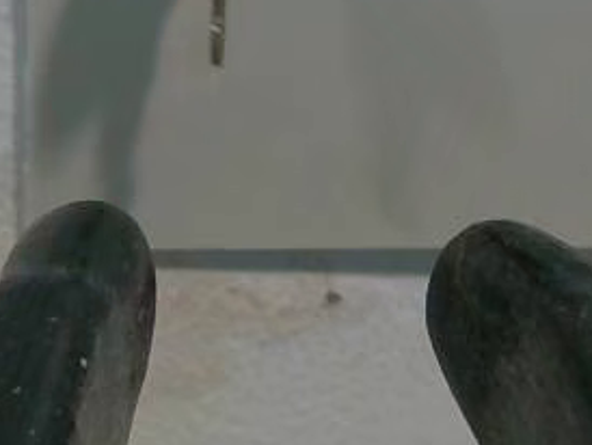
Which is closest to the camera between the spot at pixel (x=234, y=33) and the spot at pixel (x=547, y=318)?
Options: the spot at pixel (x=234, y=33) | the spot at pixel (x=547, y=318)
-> the spot at pixel (x=547, y=318)
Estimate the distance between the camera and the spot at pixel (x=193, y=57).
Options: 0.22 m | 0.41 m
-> 0.22 m
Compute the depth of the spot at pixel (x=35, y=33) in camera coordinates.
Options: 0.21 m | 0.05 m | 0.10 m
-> 0.21 m
